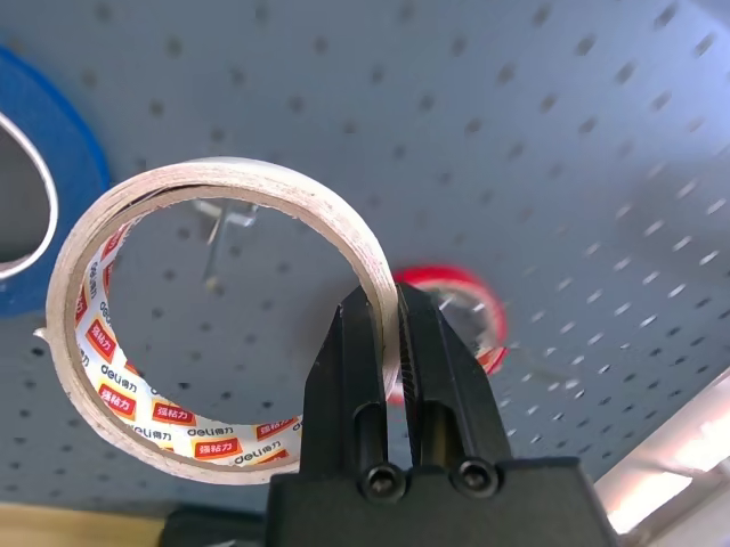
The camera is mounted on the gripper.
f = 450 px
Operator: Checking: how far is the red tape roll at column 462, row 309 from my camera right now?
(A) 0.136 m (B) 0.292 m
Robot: B
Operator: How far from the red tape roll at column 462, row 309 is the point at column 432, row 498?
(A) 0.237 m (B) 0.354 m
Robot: A
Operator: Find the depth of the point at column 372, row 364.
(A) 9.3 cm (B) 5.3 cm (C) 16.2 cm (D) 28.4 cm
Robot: A
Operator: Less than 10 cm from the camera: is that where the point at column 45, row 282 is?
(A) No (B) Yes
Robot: A
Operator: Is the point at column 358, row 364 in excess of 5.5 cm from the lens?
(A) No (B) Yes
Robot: B
